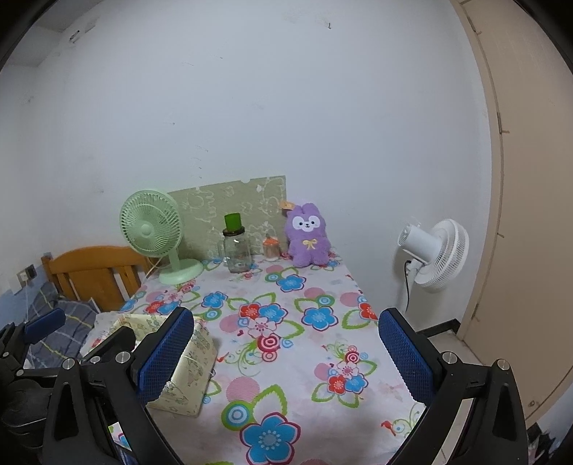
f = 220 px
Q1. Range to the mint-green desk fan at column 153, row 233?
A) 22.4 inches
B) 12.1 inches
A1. A

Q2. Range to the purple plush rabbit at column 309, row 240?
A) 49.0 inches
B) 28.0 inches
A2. B

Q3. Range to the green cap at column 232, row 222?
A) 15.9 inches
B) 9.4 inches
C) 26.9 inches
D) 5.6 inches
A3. C

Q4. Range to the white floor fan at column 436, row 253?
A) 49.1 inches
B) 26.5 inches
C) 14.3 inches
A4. B

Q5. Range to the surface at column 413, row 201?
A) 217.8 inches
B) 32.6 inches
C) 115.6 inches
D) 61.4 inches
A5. B

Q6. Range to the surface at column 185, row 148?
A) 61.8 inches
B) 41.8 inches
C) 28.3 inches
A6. C

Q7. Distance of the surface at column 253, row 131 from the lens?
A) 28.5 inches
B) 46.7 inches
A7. A

